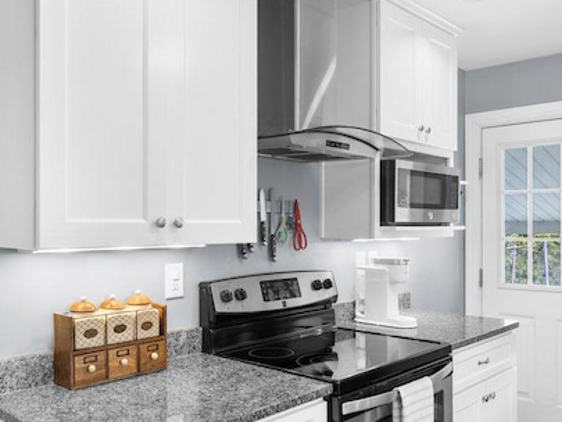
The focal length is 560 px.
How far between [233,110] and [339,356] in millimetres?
931

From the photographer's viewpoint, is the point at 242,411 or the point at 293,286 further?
the point at 293,286

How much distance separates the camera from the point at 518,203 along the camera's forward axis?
3.70 metres

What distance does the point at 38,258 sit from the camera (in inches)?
64.9

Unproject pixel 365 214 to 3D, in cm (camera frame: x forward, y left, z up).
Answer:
(253, -38, -2)

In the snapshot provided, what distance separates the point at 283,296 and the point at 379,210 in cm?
59

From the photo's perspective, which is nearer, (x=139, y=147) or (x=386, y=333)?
(x=139, y=147)

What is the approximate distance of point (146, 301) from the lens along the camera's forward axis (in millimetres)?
1806

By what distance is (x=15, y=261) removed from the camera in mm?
1603

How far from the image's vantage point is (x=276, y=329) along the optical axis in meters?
2.27

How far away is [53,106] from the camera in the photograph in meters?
1.39

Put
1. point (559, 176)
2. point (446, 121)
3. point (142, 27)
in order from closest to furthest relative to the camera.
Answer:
point (142, 27) < point (446, 121) < point (559, 176)

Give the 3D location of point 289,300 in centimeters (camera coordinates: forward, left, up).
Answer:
(236, -3, -38)

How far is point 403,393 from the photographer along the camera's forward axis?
1825 millimetres

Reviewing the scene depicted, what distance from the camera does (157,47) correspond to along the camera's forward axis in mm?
1603

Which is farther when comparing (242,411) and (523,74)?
(523,74)

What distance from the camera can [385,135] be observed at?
8.08 feet

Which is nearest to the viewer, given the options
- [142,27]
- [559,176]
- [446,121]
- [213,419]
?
[213,419]

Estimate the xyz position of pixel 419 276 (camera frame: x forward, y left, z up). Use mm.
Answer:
(3400, -841, -402)

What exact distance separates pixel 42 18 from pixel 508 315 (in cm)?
337

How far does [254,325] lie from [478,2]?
72.3 inches

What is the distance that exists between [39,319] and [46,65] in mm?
749

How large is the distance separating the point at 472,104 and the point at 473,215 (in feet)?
2.52
